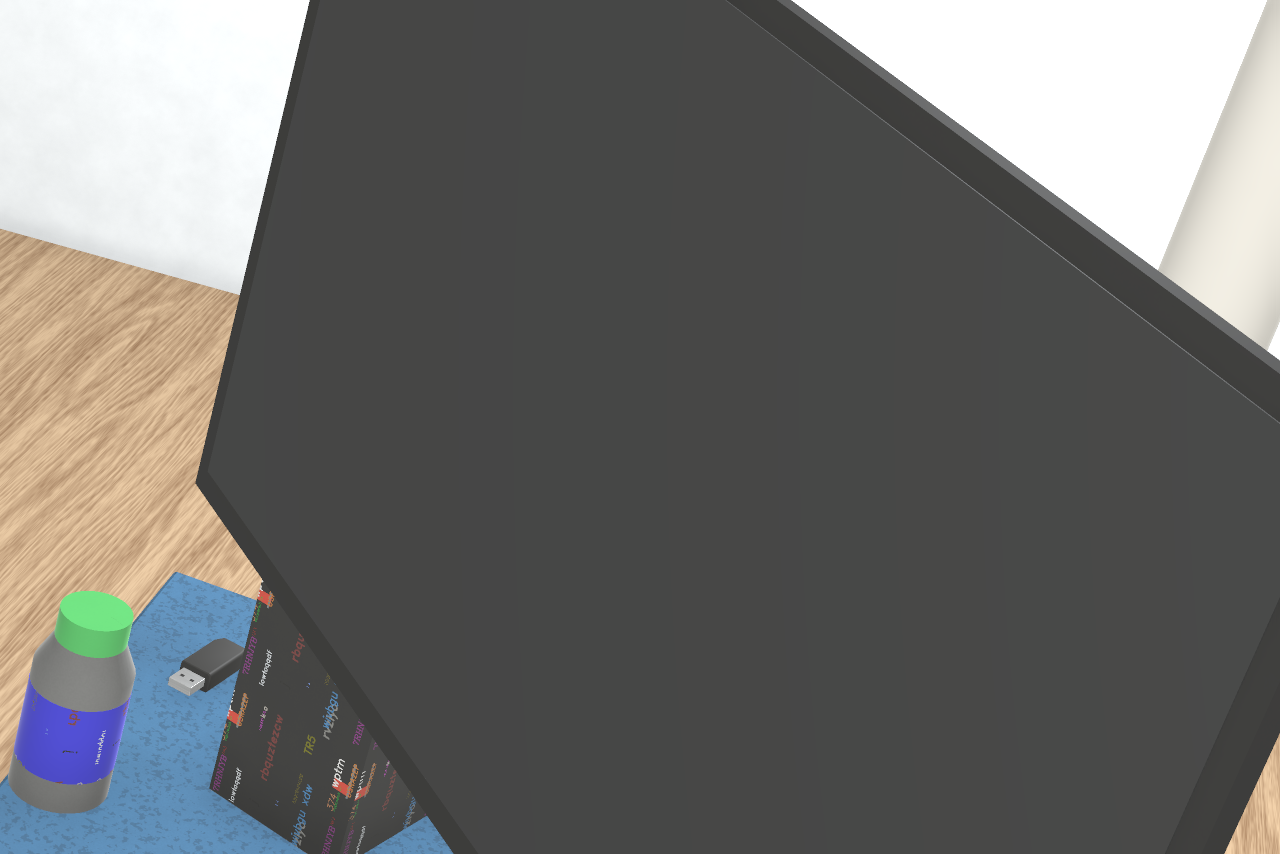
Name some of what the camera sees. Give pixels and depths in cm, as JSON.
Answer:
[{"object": "bottle", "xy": [75, 706], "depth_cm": 107.4}]

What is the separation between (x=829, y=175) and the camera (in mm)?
725

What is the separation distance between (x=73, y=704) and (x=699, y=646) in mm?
389

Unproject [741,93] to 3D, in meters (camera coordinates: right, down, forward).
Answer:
(0.029, -0.096, 0.759)

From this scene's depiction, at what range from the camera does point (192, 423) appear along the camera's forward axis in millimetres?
3311

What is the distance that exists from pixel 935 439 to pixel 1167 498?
0.085 metres

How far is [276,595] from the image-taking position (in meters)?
1.015

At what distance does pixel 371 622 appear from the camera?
94.9 centimetres

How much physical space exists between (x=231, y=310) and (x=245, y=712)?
255.9 centimetres

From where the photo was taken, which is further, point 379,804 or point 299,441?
point 379,804

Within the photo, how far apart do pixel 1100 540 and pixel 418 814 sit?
1.905 ft

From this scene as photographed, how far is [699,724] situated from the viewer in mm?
778

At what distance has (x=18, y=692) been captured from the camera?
2697 millimetres

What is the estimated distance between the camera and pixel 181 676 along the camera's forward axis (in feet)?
3.933

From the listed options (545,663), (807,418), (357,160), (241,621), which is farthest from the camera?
(241,621)

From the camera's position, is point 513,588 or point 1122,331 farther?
point 513,588

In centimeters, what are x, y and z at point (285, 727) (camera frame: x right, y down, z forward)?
(-14.9, 12.6, 110.9)

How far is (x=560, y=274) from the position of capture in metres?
0.841
